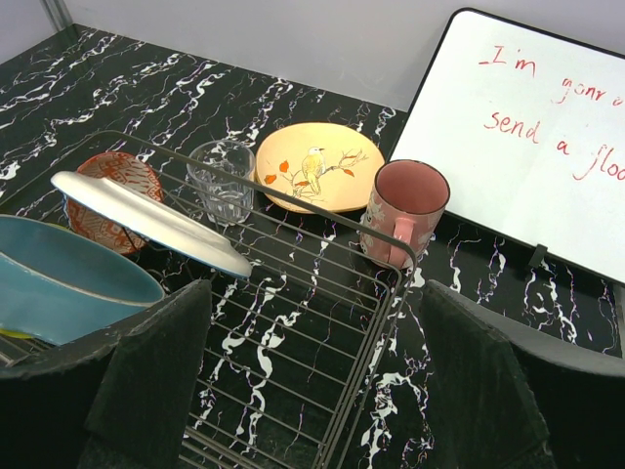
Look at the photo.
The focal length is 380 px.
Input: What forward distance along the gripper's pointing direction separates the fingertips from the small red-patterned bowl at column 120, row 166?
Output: Around 26.5 cm forward.
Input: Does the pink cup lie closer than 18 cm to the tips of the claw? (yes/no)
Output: no
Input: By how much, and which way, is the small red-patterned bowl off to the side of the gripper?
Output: 22.3 cm left or so.
